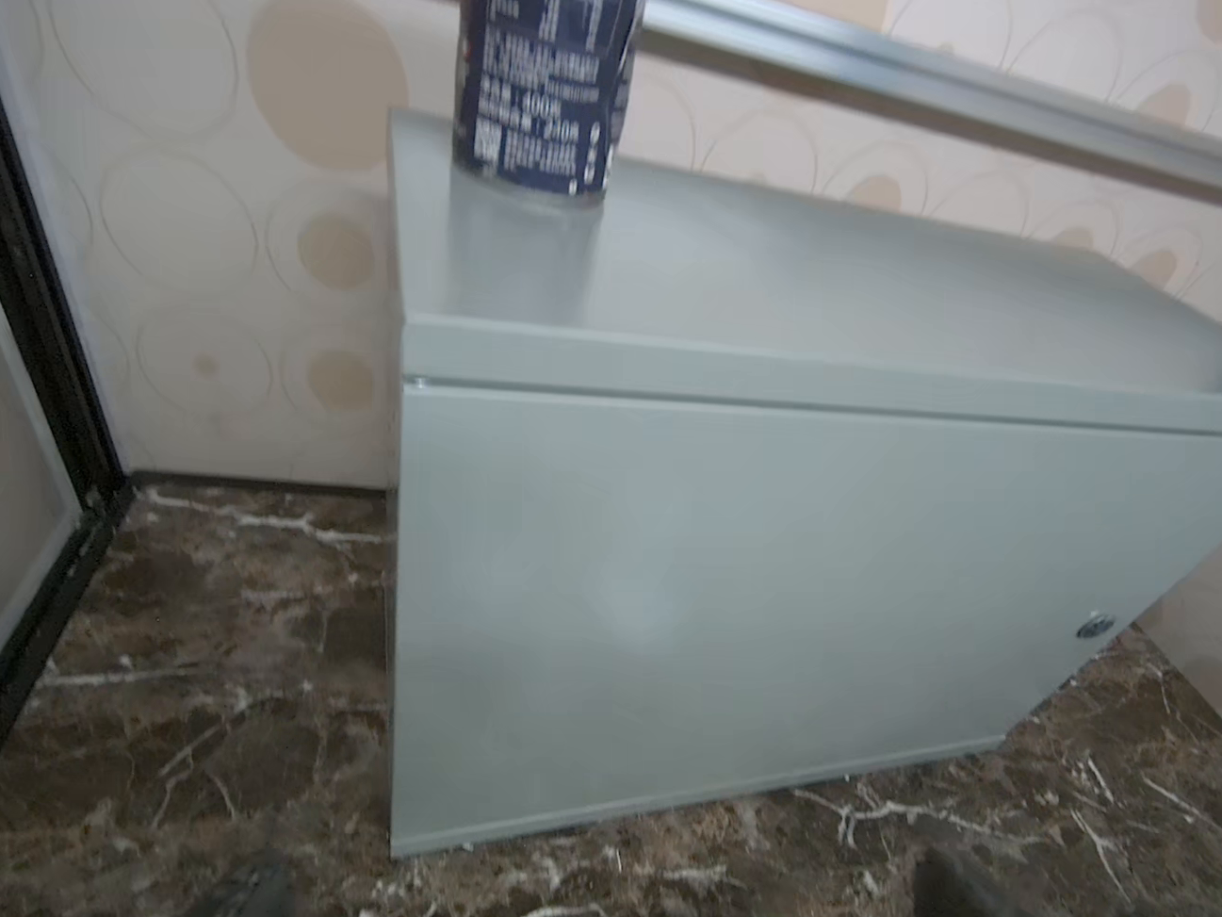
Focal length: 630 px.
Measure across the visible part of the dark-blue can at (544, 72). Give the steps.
Actual size ≈ 6.9 cm
Opposite edges: (457, 66), (630, 79)
Apparent size = √((630 - 457)² + (79 - 66)²) = 173 px
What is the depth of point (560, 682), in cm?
32.3
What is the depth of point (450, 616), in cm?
26.9
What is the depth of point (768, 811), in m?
0.489
